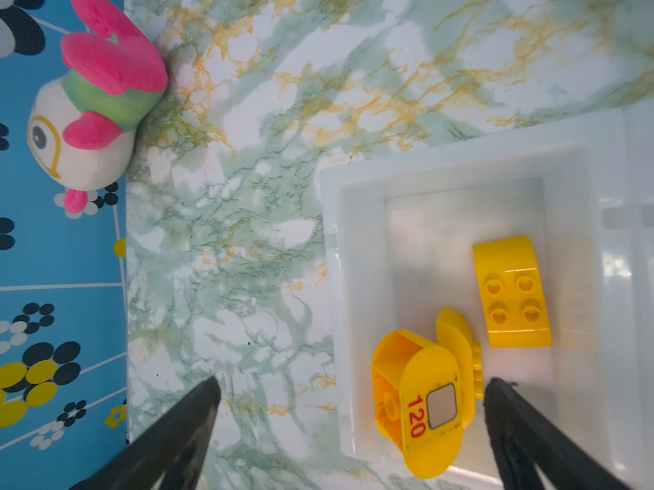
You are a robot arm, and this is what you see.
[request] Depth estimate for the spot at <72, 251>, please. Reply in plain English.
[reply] 412 mm or so.
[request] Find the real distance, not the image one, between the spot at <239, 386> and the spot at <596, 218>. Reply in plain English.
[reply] About 319 mm apart.
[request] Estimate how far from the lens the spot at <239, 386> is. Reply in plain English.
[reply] The depth is 302 mm.
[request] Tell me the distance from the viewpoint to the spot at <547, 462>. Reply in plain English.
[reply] Maybe 62 mm.
